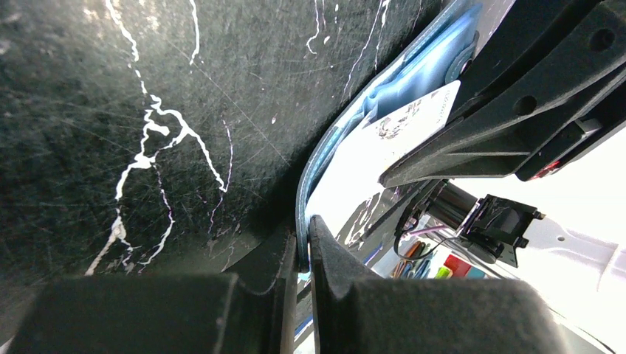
**Question:** Determine whether point column 169, row 189 is positioned farther from the camera than point column 392, row 101. (yes/no)
**Answer:** No

**Question:** What's the distance from my viewpoint to point column 509, row 240 (centimeters)? Number only.
**Answer:** 43.3

**Question:** Point column 102, row 270 nearer to the lens than point column 471, row 205? (yes/no)
**Answer:** Yes

**Question:** Checking: how far is point column 379, row 143 from my camera right now (centimeters)? Number only.
**Answer:** 15.5

**Question:** Tell me the distance from the camera to point column 472, row 150. Measure in centimeters. Number only.
**Answer:** 17.2

**Question:** What is the true 3D distance from point column 472, row 150 to point column 102, row 270 (centimeters)? Number only.
**Answer:** 17.2

